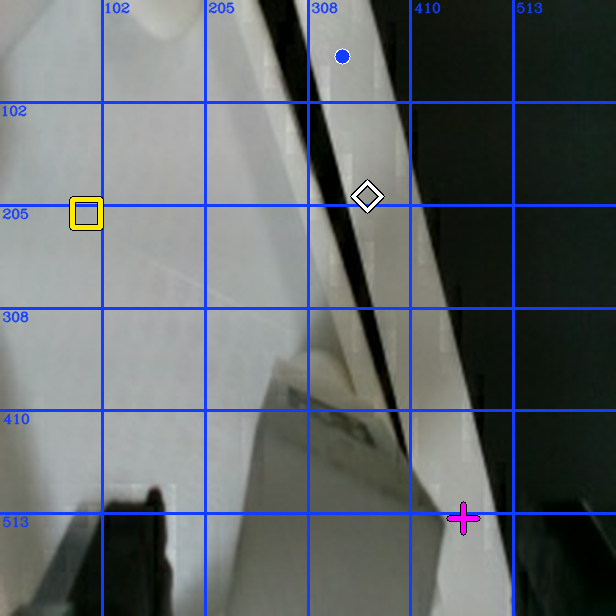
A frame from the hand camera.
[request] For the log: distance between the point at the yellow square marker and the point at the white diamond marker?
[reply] 112 millimetres.
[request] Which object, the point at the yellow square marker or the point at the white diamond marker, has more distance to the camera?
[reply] The point at the yellow square marker.
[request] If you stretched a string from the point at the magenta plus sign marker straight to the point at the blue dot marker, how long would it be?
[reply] 86 millimetres.
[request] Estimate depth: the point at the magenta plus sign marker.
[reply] 130 millimetres.
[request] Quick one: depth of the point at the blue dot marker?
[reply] 131 millimetres.
